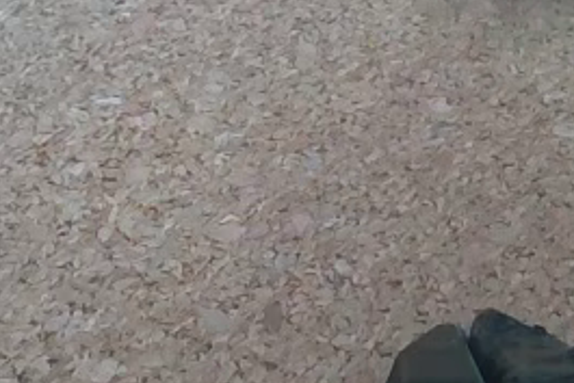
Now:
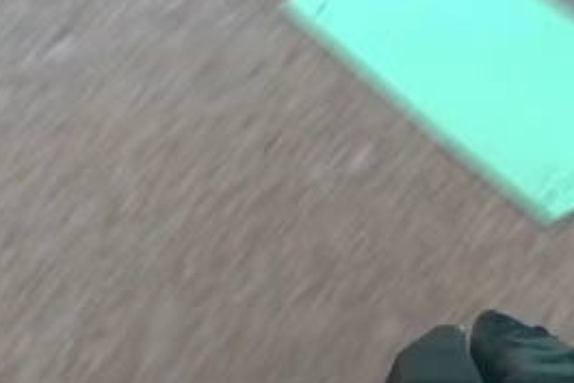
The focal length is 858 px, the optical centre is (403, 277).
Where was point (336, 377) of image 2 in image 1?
[383, 146]
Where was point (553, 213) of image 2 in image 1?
out of view
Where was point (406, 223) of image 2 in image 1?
[460, 12]
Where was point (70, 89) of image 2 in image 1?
out of view
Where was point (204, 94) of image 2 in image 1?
out of view
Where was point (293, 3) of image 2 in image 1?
out of view
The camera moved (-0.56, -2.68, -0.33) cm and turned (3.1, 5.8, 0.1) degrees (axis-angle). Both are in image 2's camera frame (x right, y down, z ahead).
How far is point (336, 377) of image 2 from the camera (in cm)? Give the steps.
In image 1: (383, 146)
Lens distortion: small
With the camera's turn undone = (383, 146) rotated by (-3.1, -5.8, -0.1) degrees = (296, 193)
Disparity in y = 193 − 377 = -184 px
Pixels from centre = 193 − 277 = -84 px
Depth = (focal length × move down − pixels from centre × move ahead) / disparity = (858 × (-2.68) − (-84) × (-0.33)) / (-184) = (-2299.44 − 27.72) / (-184) = -2327.16 / (-184) = 12.6 cm
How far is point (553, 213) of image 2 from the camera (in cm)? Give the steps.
In image 1: out of view, so can't triangulate
Estimated depth ≈ 15.2 cm
